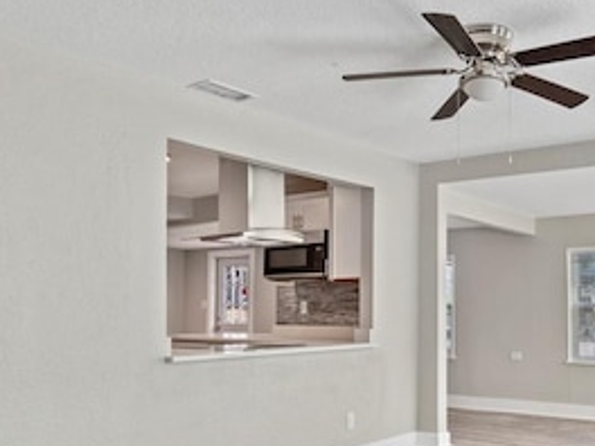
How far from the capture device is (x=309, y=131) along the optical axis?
17.1ft

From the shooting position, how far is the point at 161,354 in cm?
418

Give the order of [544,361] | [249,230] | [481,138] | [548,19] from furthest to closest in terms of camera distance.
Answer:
[544,361], [249,230], [481,138], [548,19]

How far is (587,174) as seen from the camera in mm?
5276

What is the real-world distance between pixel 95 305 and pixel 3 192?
711mm

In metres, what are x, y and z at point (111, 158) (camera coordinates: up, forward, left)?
(0.33, 4.14, 0.98)

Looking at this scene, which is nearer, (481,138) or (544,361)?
(481,138)

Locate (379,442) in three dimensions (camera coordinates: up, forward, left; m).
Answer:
(-1.90, 5.47, -0.71)

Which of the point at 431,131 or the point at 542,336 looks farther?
the point at 542,336

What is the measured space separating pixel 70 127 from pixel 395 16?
6.15 feet

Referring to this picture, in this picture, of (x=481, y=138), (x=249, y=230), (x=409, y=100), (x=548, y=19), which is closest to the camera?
(x=548, y=19)

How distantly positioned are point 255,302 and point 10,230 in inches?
226

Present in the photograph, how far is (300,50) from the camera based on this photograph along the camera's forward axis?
3.72 meters

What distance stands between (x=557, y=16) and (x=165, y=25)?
6.18ft

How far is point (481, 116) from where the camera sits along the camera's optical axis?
453 centimetres

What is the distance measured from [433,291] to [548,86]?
9.79ft

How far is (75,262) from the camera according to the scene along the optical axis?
3.92 metres

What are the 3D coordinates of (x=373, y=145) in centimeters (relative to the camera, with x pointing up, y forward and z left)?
(63, 559, -66)

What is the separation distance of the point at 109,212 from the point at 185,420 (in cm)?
132

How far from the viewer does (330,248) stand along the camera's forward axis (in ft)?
20.0

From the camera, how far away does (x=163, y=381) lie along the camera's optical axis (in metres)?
4.17

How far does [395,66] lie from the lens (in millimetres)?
3800

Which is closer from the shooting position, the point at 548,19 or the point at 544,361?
the point at 548,19
